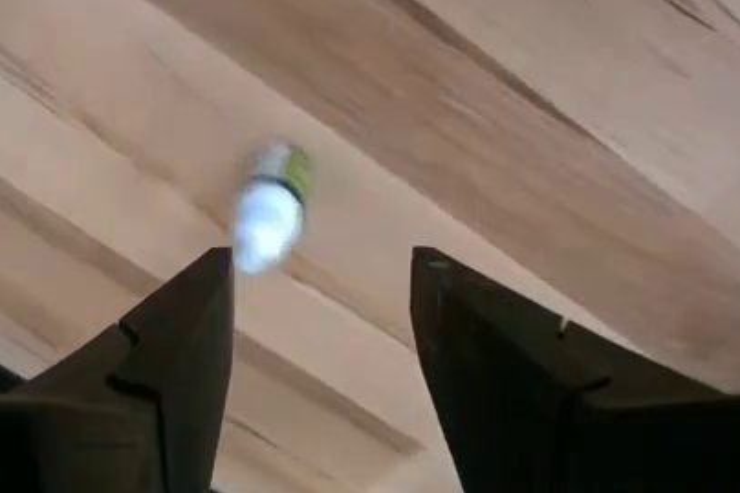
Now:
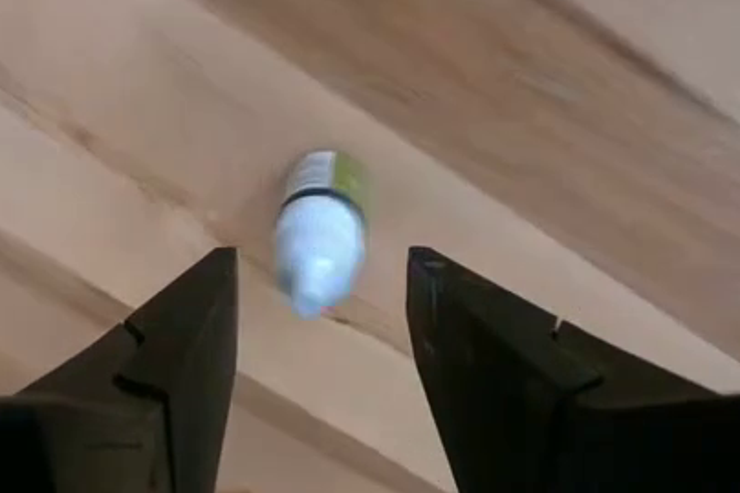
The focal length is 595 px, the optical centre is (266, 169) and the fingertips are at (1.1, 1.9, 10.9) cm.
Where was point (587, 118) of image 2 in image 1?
[484, 130]
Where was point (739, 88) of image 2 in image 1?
[597, 112]
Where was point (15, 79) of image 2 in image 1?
[39, 77]
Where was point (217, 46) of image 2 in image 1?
[197, 61]
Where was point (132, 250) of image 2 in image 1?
[128, 213]
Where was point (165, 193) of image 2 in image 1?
[154, 169]
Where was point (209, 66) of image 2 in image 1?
[191, 75]
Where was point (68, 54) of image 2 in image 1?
[81, 60]
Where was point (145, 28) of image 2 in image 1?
[141, 44]
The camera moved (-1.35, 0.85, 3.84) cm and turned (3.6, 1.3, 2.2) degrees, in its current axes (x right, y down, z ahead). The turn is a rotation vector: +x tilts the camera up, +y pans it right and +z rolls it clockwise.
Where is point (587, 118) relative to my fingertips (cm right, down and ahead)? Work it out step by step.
Same point in image 1: (484, 130)
Lens distortion: small
With the camera's turn undone = (484, 130) rotated by (-3.6, -1.3, -2.2) degrees = (467, 160)
Disparity in x = 467 − 587 = -120 px
Pixels from centre = 467 − 266 = 201 px
Depth = (focal length × move right − pixels from centre × move ahead) ÷ disparity = (595 × (-1.35) − 201 × 3.84) ÷ (-120) = (-803.25 − 771.84) ÷ (-120) = -1575.09 ÷ (-120) = 13.1 cm
Right of the camera = (x − centre x) × depth ÷ focal length = (587 − 266) × 13.1 ÷ 595 = 7.1 cm
Down from the camera = (y − centre y) × depth ÷ focal length = (118 − 169) × 13.1 ÷ 595 = -1.1 cm
Offset = (right, down, depth) − fingertips = (7.1, -1.1, 13.1) − (1.1, 1.9, 10.9) = (6.0, -3.0, 2.2) cm
Between the fingers? no
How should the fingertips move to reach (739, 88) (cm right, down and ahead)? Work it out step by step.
Same point in image 1: (597, 112)
Lens distortion: small
With the camera's turn undone = (597, 112) rotated by (-3.6, -1.3, -2.2) degrees = (576, 138)
Disparity in x = 576 − 739 = -163 px
Pixels from centre = 576 − 266 = 310 px
Depth = (focal length × move right − pixels from centre × move ahead) ÷ disparity = (595 × (-1.35) − 310 × 3.84) ÷ (-163) = (-803.25 − 1190.4) ÷ (-163) = -1993.65 ÷ (-163) = 12.2 cm
Right of the camera = (x − centre x) × depth ÷ focal length = (739 − 266) × 12.2 ÷ 595 = 9.7 cm
Down from the camera = (y − centre y) × depth ÷ focal length = (88 − 169) × 12.2 ÷ 595 = -1.7 cm
Offset = (right, down, depth) − fingertips = (9.7, -1.7, 12.2) − (1.1, 1.9, 10.9) = (8.6, -3.6, 1.3) cm
Between the fingers? no
